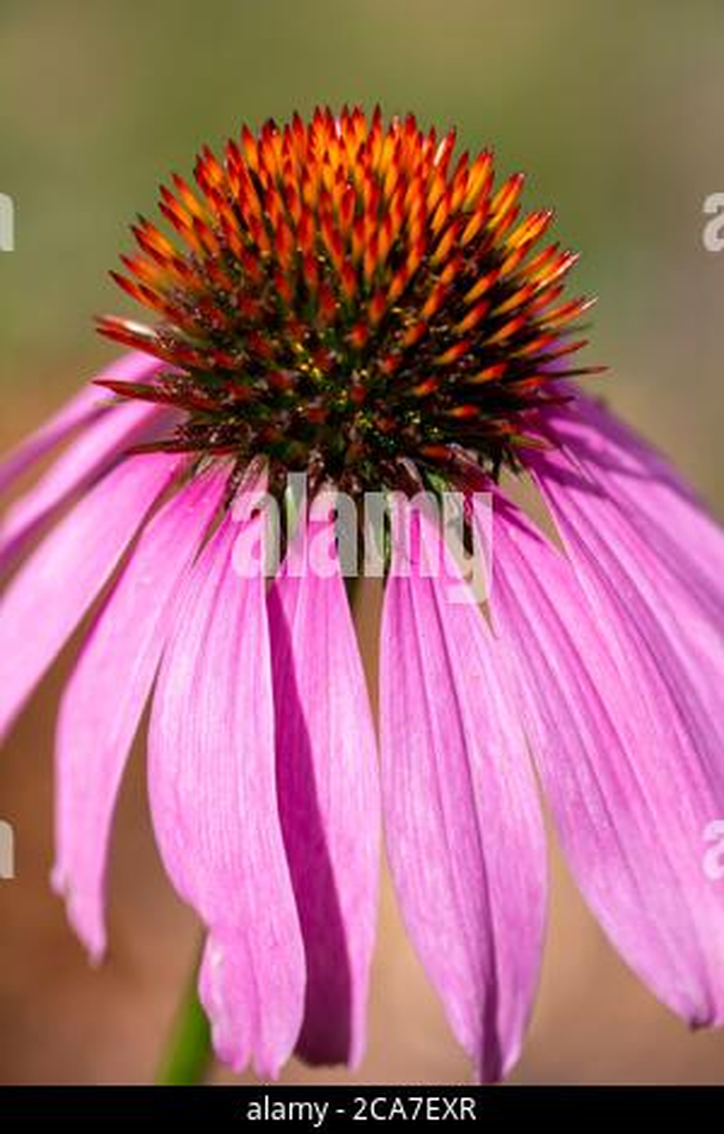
- Range to the flower center disc at x=351, y=302? Answer in inches. Return JSON.
- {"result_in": 5.6}
- What is the depth value of the green stem at x=187, y=1043? Answer in inches. Return JSON.
- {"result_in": 5.6}
- Let me know the depth of point x=368, y=507. Answer in inches. Return JSON.
- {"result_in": 5.4}
- What's the range from the camera to the drooping petal at x=459, y=811? Answer in inches. Return JSON.
- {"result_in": 5.0}
- What distance separates point x=368, y=507 from the drooping petal at x=459, y=811? Answer in inches. Return JSON.
- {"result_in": 0.9}
- How far is point x=266, y=428 from me, looking through this camera? Answer in inches. Return JSON.
- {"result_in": 5.4}
- What's the straight distance from the green stem at x=187, y=1043 over to point x=261, y=351? Answer in inches. Return JSON.
- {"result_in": 1.9}
